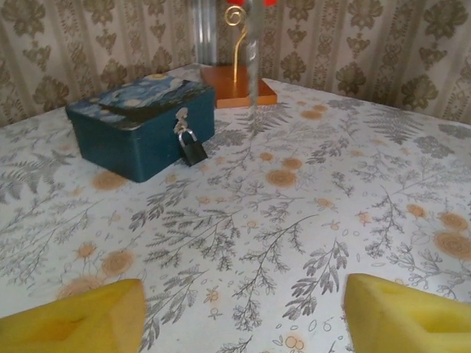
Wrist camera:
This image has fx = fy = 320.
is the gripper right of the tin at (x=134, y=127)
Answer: yes
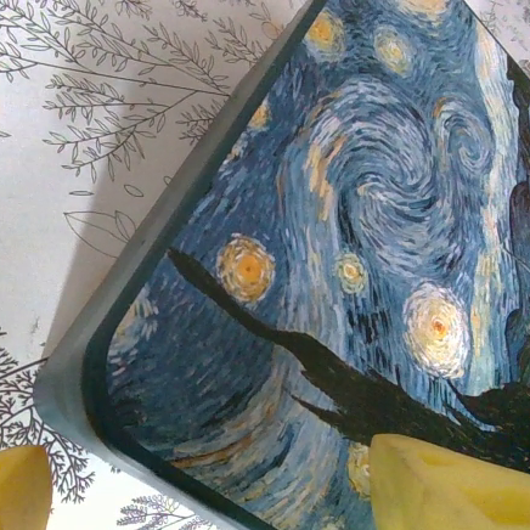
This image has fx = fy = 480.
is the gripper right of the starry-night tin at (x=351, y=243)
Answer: no
